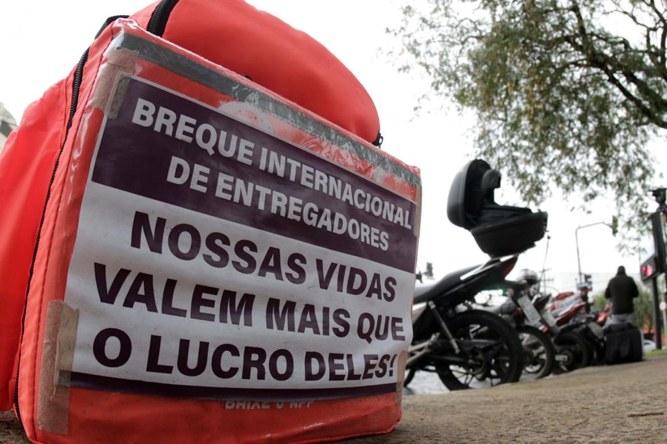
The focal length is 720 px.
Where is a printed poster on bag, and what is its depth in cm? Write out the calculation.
Location: (232, 260)
Edge pixels: (83, 202), (409, 330)
Apparent size = sqrt((409 - 83)^2 + (330 - 202)^2) = 350 px
True size: about 39.1 cm
Distance from the camera = focal length * true size / apparent size = 720 * 39.1 / 350 = 80.4 cm
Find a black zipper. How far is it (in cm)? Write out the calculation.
Location: (30, 276)
Edge pixels: (19, 420), (86, 49)
Apparent size = sqrt((86 - 19)^2 + (420 - 49)^2) = 377 px
True size: about 42.3 cm
Distance from the camera = focal length * true size / apparent size = 720 * 42.3 / 377 = 80.8 cm
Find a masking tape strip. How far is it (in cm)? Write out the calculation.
Location: (260, 102)
Edge pixels: (118, 35), (420, 179)
Apparent size = sqrt((420 - 118)^2 + (179 - 35)^2) = 335 px
True size: about 39.2 cm
Distance from the camera = focal length * true size / apparent size = 720 * 39.2 / 335 = 84.3 cm
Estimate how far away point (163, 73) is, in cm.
78.2
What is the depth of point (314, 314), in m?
0.86
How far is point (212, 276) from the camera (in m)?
0.78
